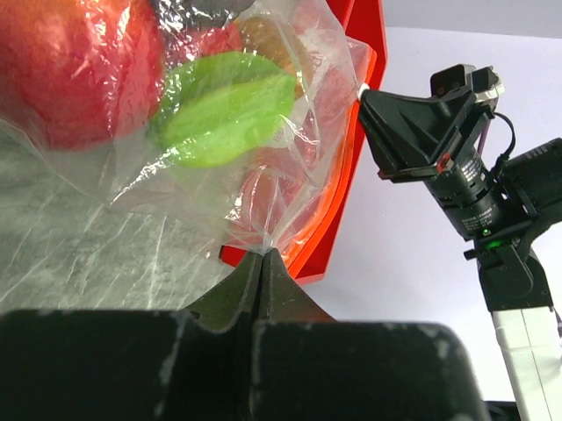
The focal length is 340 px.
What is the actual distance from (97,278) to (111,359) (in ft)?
0.878

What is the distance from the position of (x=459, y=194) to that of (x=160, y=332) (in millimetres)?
348

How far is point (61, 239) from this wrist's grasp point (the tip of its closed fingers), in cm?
16.1

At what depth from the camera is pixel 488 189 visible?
1.073 ft

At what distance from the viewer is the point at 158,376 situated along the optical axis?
31mm

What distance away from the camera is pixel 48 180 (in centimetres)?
21.0

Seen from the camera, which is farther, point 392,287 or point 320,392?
point 392,287

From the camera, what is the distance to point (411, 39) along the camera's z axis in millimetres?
830

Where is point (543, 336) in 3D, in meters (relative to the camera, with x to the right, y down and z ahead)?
(0.265, 0.124, 0.341)

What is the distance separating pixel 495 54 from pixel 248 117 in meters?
0.831

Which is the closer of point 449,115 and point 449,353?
point 449,353

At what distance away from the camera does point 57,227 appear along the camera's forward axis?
0.223 meters

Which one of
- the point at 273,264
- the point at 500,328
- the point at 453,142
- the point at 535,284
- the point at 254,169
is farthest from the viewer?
the point at 500,328

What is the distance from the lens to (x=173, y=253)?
13.39 inches

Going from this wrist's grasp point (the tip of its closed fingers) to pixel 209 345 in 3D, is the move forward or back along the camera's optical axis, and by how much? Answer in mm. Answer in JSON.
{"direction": "back", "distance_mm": 106}

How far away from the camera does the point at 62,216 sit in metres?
0.225

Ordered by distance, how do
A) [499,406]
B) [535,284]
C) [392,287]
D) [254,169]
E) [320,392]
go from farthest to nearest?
1. [392,287]
2. [499,406]
3. [535,284]
4. [254,169]
5. [320,392]

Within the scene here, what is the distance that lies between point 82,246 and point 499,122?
2.718 feet

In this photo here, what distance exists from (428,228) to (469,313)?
0.645 feet

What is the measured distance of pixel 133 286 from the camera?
0.988 ft

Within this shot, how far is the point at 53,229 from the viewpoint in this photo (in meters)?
0.221

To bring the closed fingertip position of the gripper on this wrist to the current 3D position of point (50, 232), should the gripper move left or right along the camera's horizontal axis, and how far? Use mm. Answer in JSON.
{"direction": "left", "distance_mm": 142}

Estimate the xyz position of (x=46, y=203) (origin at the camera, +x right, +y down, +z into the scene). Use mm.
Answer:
(-146, -6, 212)

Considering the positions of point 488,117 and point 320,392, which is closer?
point 320,392

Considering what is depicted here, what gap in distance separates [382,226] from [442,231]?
128mm

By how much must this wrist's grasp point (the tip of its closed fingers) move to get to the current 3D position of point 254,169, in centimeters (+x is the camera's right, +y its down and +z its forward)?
(-0.7, -3.9, 1.9)

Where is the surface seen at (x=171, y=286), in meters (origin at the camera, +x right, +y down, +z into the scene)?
(-0.111, 0.076, 0.352)
